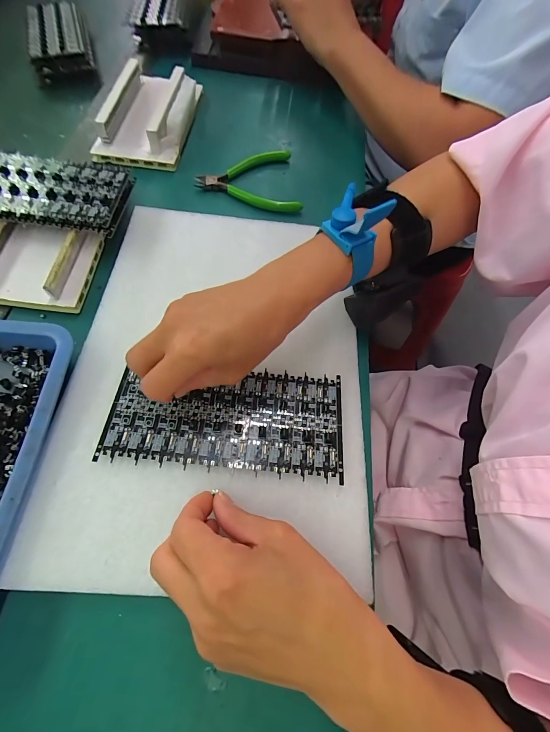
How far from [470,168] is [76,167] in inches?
13.10

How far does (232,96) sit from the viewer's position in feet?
1.415

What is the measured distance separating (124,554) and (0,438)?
0.379ft

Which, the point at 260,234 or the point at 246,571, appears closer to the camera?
the point at 246,571

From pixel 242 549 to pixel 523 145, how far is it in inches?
11.33

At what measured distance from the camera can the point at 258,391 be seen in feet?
0.791

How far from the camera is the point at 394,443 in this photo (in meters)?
0.364

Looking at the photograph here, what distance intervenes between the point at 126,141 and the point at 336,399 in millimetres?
383

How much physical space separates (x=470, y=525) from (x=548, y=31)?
43.1 centimetres

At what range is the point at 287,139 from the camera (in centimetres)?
40.1

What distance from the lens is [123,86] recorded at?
0.375m

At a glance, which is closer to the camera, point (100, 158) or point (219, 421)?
point (219, 421)

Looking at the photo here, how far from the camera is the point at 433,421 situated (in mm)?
333

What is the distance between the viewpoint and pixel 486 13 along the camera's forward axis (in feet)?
1.027

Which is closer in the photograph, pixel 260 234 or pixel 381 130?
pixel 260 234

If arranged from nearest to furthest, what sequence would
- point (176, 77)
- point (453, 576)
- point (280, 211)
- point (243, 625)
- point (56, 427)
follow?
point (243, 625) → point (56, 427) → point (453, 576) → point (280, 211) → point (176, 77)

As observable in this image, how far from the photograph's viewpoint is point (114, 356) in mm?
243

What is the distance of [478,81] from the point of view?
30.2cm

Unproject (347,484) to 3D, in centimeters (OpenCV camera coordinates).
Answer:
(4.9, 8.1, 21.6)

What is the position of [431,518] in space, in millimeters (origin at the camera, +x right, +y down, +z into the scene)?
(141, 138, 287)

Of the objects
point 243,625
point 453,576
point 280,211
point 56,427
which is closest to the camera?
point 243,625

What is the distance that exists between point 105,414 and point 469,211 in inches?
11.73

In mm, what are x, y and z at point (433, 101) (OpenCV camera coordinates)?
(163, -273, 327)
